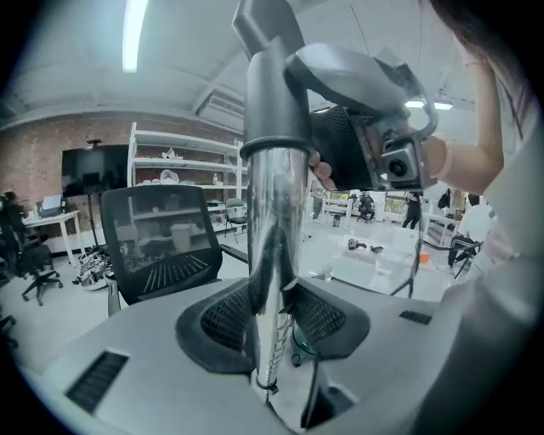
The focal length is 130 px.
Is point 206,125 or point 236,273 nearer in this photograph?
point 236,273

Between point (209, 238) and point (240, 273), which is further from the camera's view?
point (240, 273)

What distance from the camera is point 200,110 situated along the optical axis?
2.227m

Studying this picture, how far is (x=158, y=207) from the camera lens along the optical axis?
476mm

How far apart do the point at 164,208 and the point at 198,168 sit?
8.673ft

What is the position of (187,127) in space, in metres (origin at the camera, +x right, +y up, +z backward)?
(-1.895, 1.997, -2.303)

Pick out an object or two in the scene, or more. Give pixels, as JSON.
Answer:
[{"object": "nozzle", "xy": [274, 93]}, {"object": "chrome vacuum wand", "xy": [274, 254]}]

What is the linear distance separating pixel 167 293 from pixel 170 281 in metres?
0.060

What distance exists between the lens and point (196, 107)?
2.142 metres

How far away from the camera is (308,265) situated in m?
1.775

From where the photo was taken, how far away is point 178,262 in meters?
0.502

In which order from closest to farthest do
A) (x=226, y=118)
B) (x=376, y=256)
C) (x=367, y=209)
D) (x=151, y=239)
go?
(x=151, y=239) < (x=376, y=256) < (x=226, y=118) < (x=367, y=209)

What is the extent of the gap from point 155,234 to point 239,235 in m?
2.309

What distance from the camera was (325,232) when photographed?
3.403 m

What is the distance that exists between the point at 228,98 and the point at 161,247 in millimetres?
3044

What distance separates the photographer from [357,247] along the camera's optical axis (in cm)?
130.7

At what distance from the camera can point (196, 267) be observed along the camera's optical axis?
56.6 cm

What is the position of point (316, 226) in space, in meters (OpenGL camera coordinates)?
(1.468, -0.355, -3.992)
